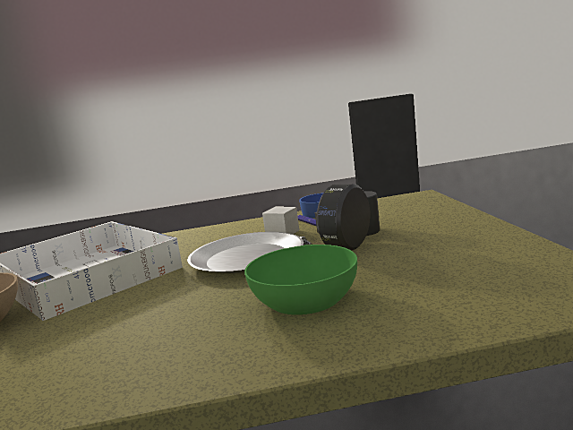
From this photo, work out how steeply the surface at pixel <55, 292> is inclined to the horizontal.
roughly 90°
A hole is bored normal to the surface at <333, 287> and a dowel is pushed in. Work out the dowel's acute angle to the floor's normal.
roughly 77°
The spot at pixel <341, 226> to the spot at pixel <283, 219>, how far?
roughly 5.6in
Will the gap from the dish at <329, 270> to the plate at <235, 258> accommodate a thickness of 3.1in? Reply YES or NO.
NO
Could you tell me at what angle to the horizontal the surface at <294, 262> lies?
roughly 68°
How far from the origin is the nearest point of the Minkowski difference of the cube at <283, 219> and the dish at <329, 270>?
roughly 6.6in
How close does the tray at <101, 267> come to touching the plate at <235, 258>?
roughly 0.4in
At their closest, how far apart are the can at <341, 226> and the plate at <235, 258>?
roughly 1.1in
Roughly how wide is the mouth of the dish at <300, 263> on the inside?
roughly 4.4in
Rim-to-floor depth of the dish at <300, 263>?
roughly 1.5in
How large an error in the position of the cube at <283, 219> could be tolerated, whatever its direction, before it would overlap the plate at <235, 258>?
roughly 0.5in
